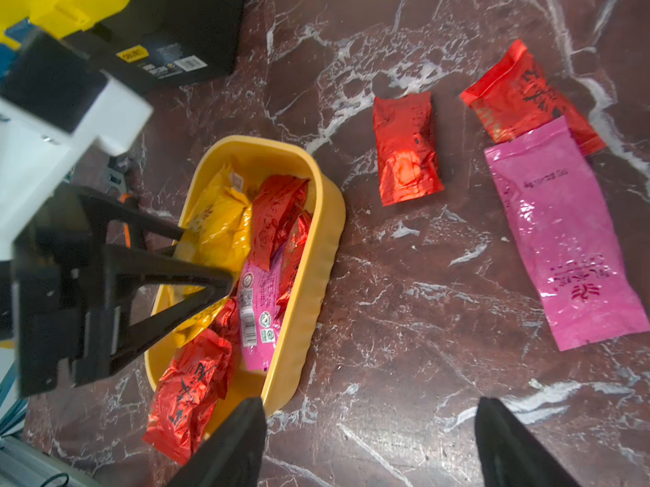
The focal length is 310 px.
1. Gripper should avoid the pink tea bag @ (546, 184). Up or down in the image?
A: up B: down
B
2. Toward the pink tea bag @ (546, 184) in the image: is the red sachet @ (512, 97) moved up or down?
A: down B: up
A
3. Can you tell me whether moving the gripper 28 centimetres forward would bring its fingertips beyond the pink tea bag @ (546, 184)?
A: No B: Yes
B
4. Determine whether the gripper lies to the right or left of the pink tea bag @ (546, 184) in image coordinates.
A: left B: right
A
5. Looking at the image, is the red sachet @ (512, 97) to the left or to the right of the gripper's fingertips?
A: right B: left
A
